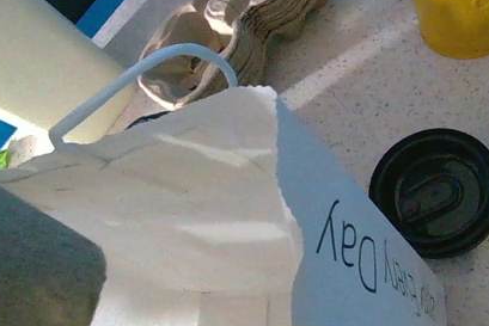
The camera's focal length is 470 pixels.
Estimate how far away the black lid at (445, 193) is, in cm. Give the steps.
Actual span ≈ 9.0 cm
Endpoints: (401, 141), (484, 238)
Span in pixels = √((484 - 401)² + (238 - 141)²) = 128 px
Depth = focal length · actual span / span in pixels = 470 · 9.0 / 128 = 33.0 cm
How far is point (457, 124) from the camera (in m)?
0.376
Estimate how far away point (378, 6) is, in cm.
45.4
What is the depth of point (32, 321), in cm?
6.7
